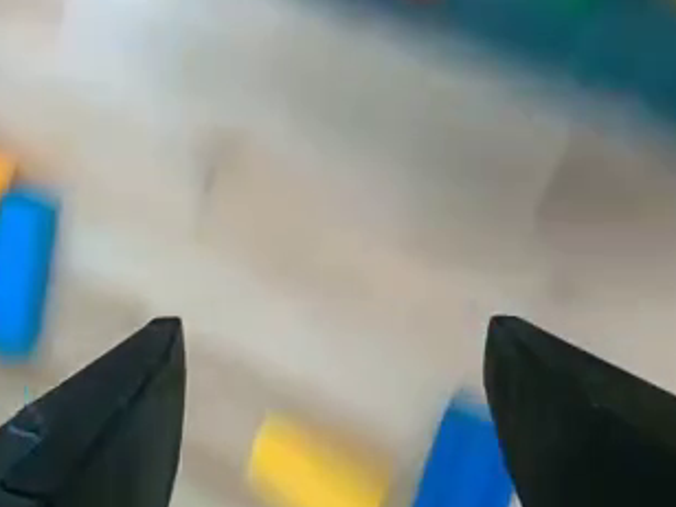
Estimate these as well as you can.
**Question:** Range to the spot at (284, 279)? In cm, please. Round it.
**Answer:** Around 29 centimetres.

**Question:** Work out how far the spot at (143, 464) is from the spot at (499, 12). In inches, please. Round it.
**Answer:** That's roughly 8 inches.

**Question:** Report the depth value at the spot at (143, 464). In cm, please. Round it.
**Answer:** I'd say 8 centimetres.

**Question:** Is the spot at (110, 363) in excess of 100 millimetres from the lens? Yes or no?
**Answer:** No.

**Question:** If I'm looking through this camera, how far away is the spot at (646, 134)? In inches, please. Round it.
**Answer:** It's about 10 inches away.

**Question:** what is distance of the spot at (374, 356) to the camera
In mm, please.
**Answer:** Roughly 288 millimetres from the viewpoint.

